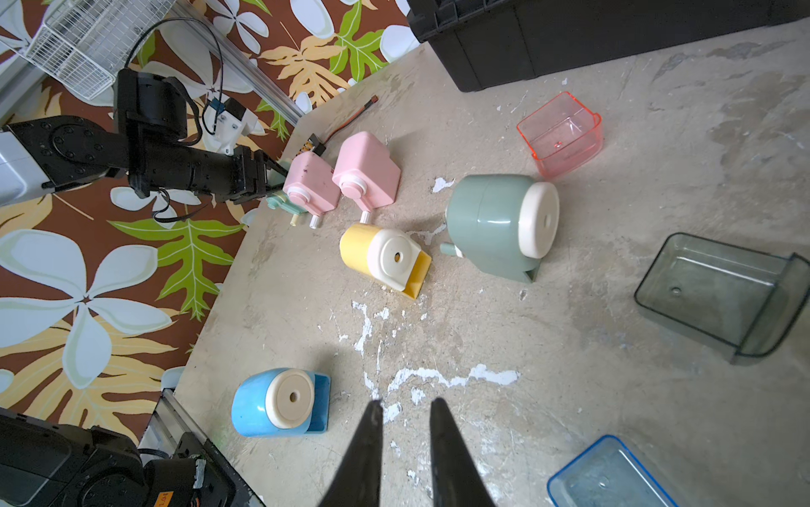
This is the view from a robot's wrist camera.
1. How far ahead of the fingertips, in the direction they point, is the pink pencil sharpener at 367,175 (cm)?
29.5
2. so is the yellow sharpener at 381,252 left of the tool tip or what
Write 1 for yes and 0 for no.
1
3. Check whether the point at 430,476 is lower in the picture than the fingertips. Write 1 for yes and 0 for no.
1
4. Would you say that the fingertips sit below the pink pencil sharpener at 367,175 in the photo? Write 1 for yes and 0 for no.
1
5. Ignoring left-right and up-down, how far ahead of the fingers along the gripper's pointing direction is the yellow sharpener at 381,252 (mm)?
159
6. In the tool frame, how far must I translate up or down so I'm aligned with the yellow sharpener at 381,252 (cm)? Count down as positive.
2.3
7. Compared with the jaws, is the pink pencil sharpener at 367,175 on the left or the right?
left
